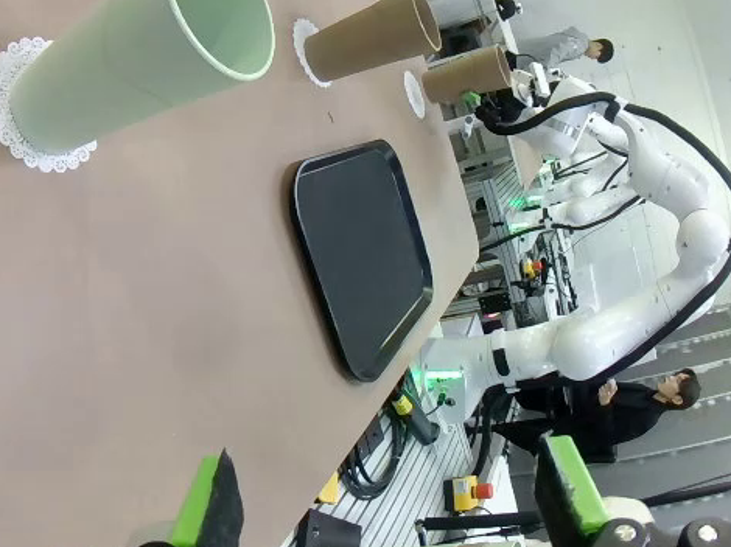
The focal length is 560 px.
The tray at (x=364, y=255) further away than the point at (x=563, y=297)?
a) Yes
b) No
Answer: b) No
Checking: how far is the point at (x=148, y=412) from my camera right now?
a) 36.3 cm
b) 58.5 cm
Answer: a) 36.3 cm
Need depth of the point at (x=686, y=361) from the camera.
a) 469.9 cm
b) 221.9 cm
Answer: a) 469.9 cm
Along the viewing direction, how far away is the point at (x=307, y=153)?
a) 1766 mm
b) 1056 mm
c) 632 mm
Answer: c) 632 mm
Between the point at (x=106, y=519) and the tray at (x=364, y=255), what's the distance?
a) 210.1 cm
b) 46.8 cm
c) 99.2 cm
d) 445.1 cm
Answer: b) 46.8 cm
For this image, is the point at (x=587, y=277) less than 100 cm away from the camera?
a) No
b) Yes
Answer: a) No
